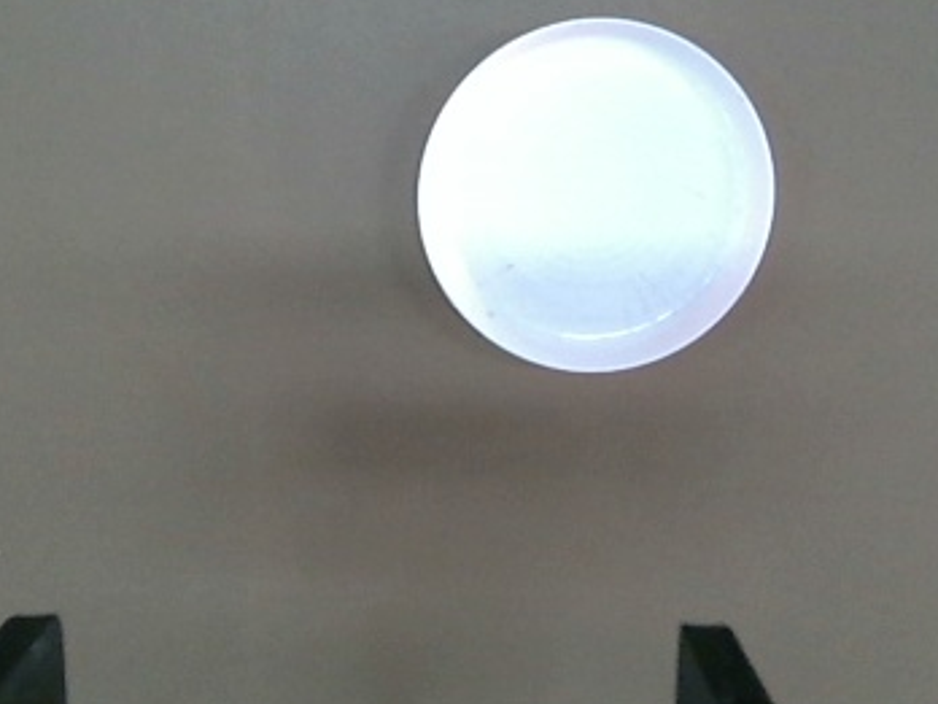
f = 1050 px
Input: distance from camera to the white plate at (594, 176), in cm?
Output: 55.1 centimeters
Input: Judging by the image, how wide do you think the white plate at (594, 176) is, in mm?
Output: 184 millimeters
